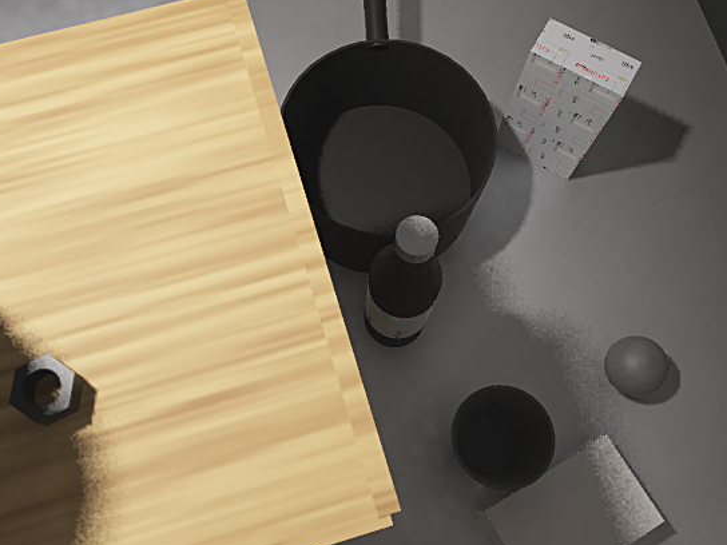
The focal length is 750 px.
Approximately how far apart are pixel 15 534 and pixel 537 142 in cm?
64.1

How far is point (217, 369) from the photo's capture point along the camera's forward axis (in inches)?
9.96

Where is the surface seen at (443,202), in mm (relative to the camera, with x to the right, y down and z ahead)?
(82, -73, 783)

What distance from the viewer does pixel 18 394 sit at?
0.781 feet

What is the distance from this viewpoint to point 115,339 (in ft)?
0.836

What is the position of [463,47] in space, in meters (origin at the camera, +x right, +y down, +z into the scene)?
(0.111, -0.252, 0.846)

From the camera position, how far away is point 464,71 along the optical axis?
0.704 meters

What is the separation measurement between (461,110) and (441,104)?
0.102 feet

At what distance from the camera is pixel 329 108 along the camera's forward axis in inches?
31.11

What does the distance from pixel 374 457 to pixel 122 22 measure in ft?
0.633

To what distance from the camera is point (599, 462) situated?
0.671m

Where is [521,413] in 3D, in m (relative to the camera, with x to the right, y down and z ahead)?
(0.141, 0.125, 0.675)

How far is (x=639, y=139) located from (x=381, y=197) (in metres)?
0.286

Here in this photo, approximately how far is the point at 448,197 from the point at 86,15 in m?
0.483

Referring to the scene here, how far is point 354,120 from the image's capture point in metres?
0.809

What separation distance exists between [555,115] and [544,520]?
367 mm

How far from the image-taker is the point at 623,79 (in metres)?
0.645

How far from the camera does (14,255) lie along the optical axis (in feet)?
0.863
